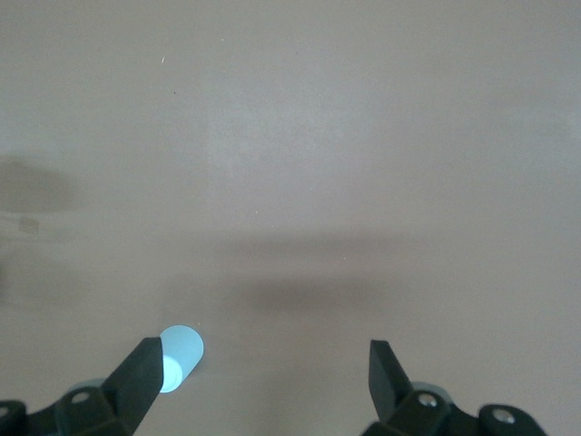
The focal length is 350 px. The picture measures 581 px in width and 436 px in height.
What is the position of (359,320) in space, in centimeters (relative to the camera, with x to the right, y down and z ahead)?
(10.8, 16.3, 56.6)

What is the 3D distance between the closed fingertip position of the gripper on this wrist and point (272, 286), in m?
0.397

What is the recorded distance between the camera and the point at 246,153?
531mm

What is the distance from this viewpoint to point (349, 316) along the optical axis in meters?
0.565

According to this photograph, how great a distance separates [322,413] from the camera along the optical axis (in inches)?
23.08

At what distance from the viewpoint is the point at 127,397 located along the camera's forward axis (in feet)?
0.389

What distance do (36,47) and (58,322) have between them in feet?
1.374

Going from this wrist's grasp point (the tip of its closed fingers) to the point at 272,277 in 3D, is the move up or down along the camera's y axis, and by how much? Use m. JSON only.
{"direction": "down", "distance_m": 0.032}

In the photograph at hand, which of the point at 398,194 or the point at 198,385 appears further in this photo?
the point at 198,385

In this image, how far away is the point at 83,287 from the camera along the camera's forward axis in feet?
1.817

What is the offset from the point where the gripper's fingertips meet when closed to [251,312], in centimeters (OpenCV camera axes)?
(-5.6, 9.0, 39.9)

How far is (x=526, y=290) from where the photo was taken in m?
0.563

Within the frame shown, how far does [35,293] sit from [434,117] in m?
0.680

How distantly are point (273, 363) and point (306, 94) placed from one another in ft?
1.408

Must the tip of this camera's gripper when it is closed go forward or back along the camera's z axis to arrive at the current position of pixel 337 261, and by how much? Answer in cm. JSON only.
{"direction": "forward", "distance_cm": 39.0}

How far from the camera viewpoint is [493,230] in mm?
550

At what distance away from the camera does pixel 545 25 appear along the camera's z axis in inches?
20.14

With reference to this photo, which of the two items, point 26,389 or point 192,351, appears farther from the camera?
point 26,389

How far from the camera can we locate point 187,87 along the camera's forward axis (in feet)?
1.697

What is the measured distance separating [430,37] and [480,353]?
1.657 feet

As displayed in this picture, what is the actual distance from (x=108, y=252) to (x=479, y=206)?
0.585 meters

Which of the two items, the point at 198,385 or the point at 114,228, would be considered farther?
the point at 198,385

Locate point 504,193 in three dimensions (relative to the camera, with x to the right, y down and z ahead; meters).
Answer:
(0.329, -0.041, 0.542)

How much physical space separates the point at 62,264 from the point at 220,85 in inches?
14.67

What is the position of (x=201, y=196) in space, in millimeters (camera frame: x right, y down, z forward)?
(-139, -35, 538)
